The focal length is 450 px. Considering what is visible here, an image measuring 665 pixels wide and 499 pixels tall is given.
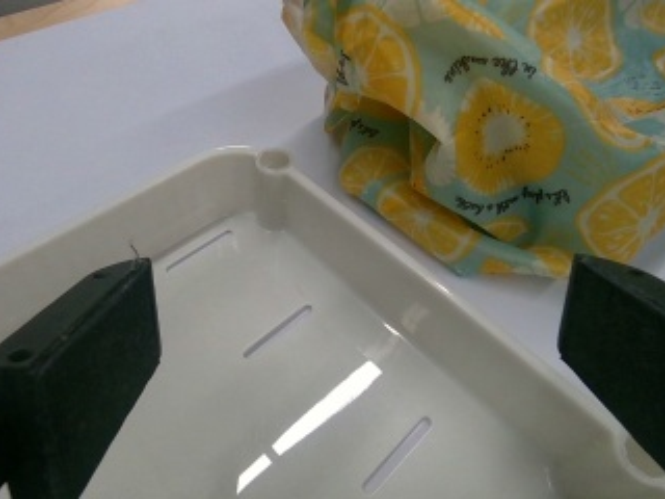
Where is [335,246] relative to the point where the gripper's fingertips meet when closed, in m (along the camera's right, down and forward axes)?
(-0.004, -0.008, 0.077)

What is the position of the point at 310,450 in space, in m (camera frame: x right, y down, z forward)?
(-0.008, 0.069, 0.155)

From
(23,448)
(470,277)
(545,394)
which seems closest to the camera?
(23,448)

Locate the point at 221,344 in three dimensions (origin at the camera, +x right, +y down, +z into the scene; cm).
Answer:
(-4.4, 3.7, 17.5)

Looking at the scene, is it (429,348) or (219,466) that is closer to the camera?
(219,466)

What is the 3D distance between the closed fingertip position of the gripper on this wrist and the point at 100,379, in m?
0.062

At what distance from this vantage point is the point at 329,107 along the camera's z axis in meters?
0.249

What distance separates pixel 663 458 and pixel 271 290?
0.470 ft

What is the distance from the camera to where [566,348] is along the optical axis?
0.096 metres

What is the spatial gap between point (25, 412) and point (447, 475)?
13.7cm

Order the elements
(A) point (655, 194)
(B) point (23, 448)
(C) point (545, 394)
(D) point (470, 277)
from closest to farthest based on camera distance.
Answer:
1. (B) point (23, 448)
2. (C) point (545, 394)
3. (A) point (655, 194)
4. (D) point (470, 277)

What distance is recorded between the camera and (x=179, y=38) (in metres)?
0.316

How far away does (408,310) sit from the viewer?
0.581 feet

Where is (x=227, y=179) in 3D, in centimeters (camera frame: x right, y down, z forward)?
(-4.7, -3.1, 20.0)

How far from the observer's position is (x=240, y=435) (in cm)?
15.5

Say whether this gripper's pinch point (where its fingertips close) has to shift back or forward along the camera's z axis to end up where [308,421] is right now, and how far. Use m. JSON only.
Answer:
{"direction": "forward", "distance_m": 0.048}

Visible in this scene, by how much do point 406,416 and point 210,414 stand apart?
70mm

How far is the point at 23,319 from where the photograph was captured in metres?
0.165

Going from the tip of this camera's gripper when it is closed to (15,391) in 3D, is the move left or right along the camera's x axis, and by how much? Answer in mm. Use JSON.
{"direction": "left", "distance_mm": 46}

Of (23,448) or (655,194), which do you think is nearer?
(23,448)

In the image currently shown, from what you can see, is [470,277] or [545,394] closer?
[545,394]

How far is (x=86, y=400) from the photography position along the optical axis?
6.7 centimetres

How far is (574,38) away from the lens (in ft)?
0.758

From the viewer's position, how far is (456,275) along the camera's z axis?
20.8 cm

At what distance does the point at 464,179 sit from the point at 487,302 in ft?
0.199

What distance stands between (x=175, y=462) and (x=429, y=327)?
0.102 metres

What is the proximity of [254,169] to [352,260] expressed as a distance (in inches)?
2.29
